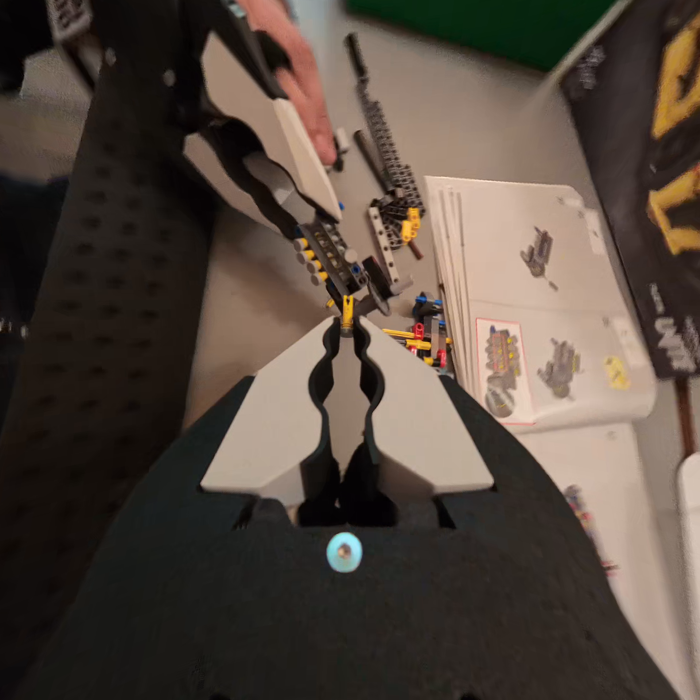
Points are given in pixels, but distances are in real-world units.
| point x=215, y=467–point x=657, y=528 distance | 43.8 cm |
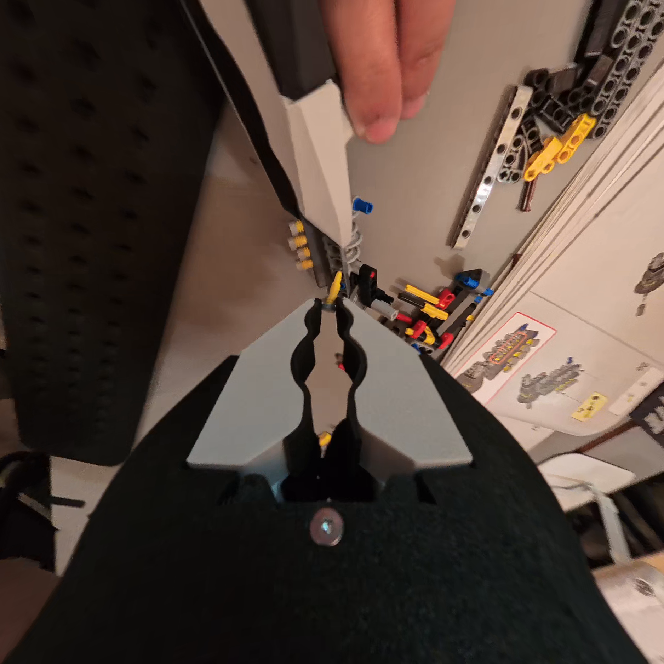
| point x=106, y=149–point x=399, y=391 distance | 18.3 cm |
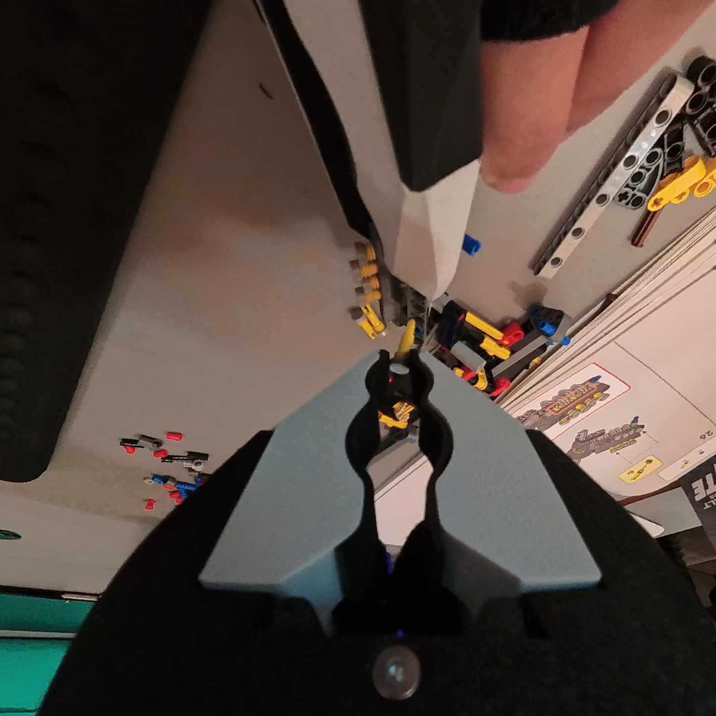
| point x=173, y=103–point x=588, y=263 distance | 19.0 cm |
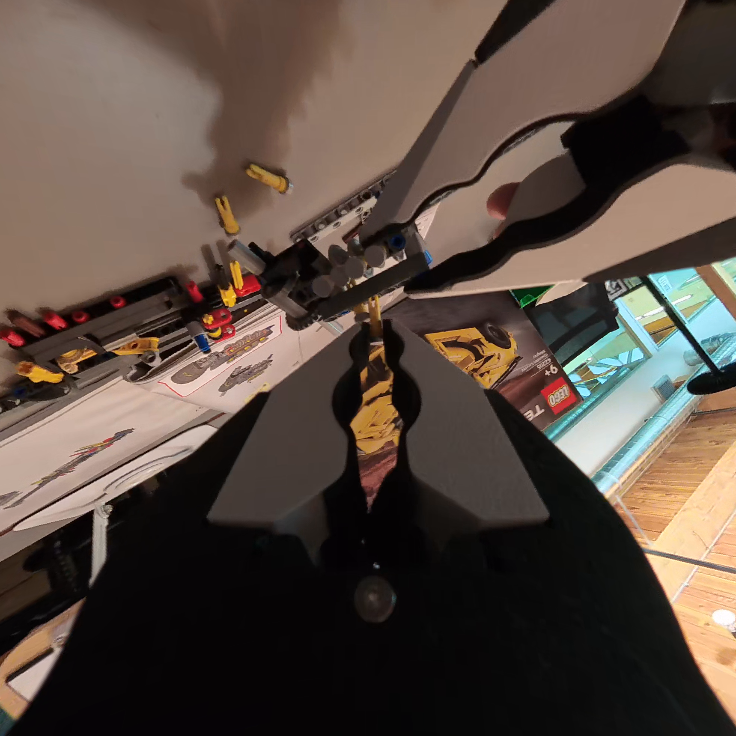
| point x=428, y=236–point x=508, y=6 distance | 26.3 cm |
